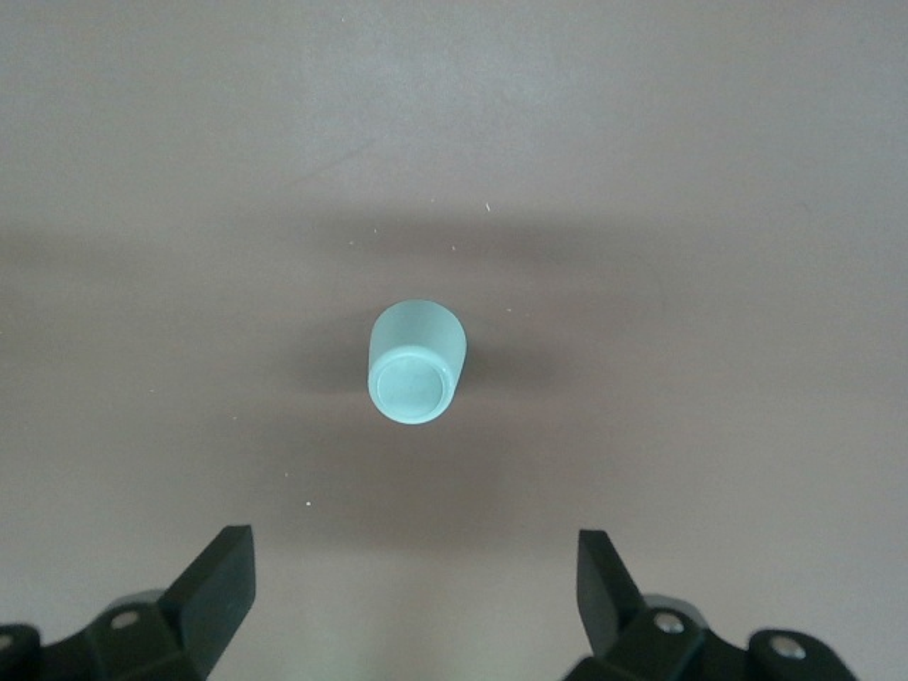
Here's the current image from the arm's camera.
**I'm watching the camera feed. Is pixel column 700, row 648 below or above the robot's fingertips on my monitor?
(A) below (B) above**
A

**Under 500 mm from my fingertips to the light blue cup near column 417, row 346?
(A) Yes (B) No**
A

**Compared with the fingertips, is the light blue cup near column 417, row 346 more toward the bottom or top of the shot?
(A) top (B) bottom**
A

